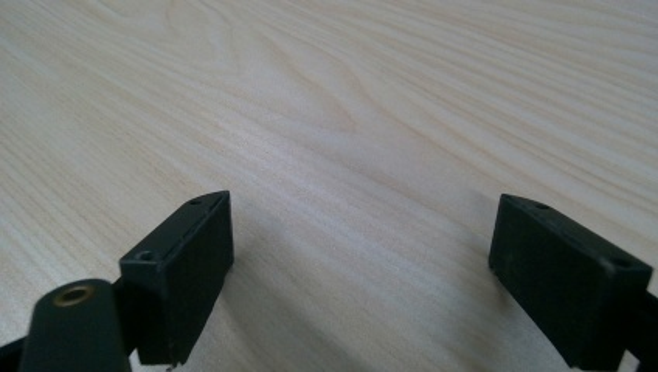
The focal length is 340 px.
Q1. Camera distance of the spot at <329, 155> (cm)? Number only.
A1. 12.0

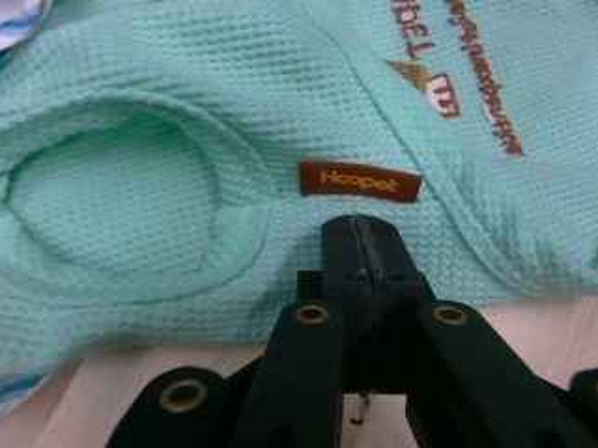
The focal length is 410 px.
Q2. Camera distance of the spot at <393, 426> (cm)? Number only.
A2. 8.9

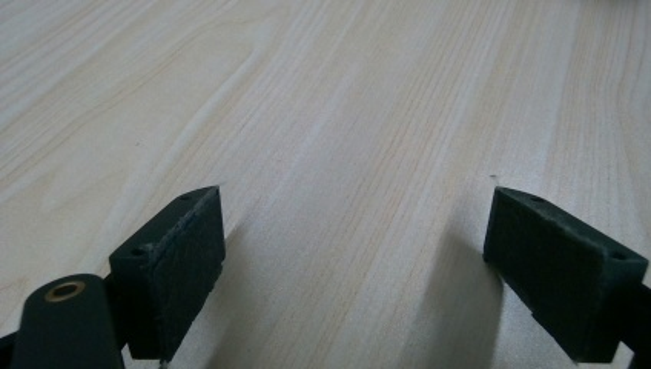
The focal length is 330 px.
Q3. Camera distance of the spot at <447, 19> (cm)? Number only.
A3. 15.3

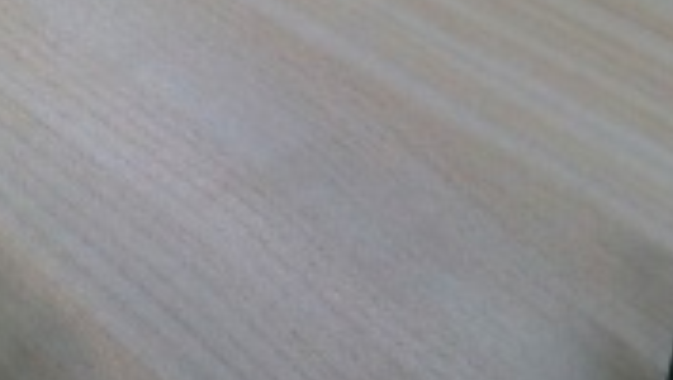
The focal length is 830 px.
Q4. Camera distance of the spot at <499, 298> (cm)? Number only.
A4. 10.9

